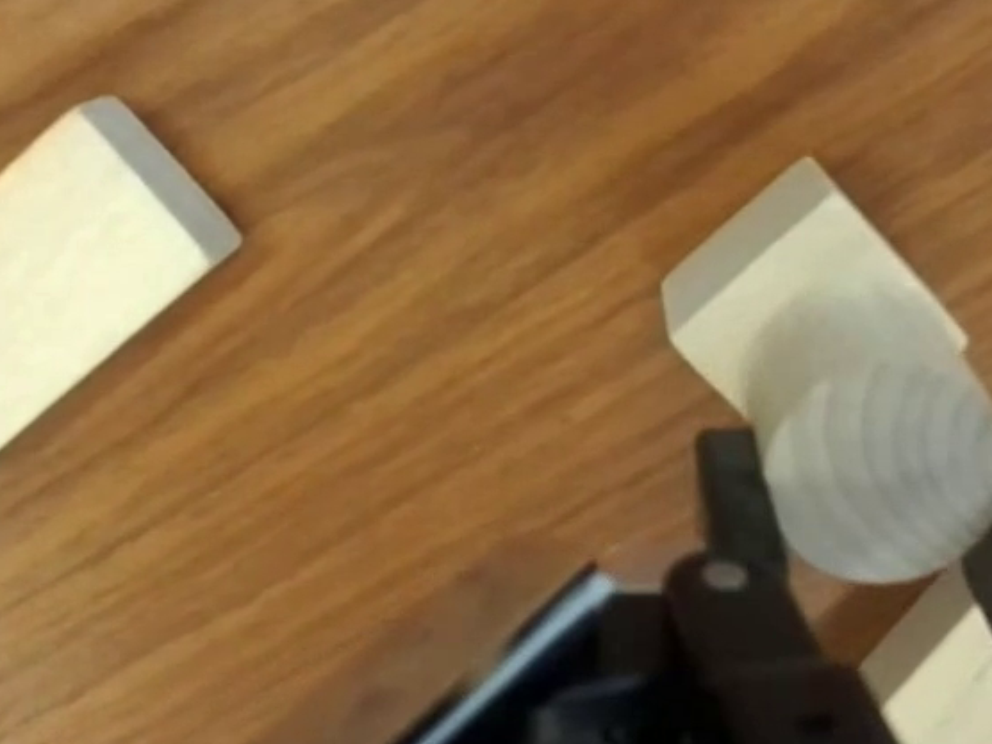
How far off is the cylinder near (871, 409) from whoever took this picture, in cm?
Close to 14.9 centimetres.
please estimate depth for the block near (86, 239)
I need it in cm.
Its depth is about 18.5 centimetres.
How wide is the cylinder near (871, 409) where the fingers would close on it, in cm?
2.7 centimetres or so.
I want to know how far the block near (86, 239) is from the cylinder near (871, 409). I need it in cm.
Roughly 11.3 centimetres in a straight line.
